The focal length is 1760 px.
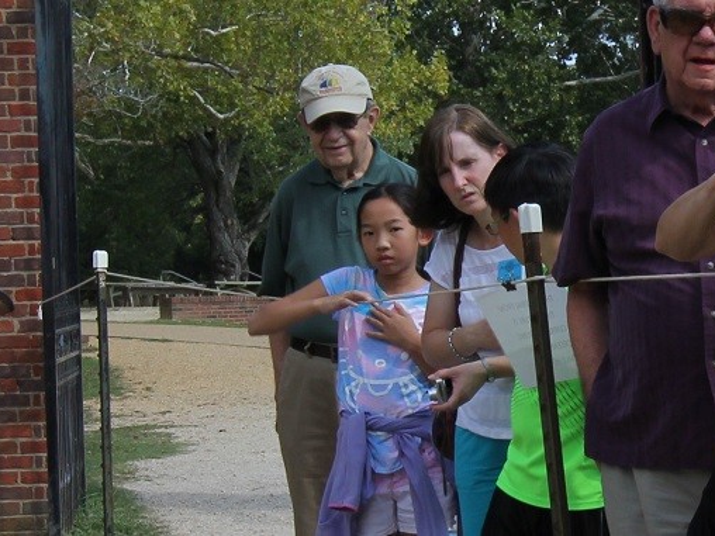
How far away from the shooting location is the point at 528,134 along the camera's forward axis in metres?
33.5

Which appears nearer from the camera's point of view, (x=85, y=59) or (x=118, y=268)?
(x=85, y=59)

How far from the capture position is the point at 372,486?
17.4 ft

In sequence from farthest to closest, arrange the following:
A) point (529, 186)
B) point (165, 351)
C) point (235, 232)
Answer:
point (235, 232) → point (165, 351) → point (529, 186)

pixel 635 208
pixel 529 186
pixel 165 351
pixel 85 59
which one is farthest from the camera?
pixel 85 59

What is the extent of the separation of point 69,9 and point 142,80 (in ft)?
68.0

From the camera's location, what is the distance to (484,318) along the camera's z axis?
15.5ft

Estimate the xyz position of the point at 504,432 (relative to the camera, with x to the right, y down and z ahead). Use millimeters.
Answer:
(396, 444, 4745)

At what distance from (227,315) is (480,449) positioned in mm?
27167

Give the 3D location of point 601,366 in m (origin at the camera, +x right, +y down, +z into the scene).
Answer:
(0.55, 0.22, 3.93)

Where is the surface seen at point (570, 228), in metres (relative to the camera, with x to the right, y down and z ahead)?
(0.48, -0.09, 3.93)

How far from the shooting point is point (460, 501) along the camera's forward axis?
4.85 meters

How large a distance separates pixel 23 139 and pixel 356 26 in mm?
20875

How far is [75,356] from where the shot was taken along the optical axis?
9412 millimetres

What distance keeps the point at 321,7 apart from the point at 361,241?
76.3 ft

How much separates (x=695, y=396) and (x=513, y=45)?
3130 cm

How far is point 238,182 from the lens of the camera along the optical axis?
150ft

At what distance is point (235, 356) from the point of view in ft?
75.1

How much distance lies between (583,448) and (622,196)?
31.9 inches

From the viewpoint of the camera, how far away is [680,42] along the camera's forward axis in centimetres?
371

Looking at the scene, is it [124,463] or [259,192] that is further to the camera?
[259,192]

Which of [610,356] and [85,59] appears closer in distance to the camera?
[610,356]

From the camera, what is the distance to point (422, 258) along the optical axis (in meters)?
6.78
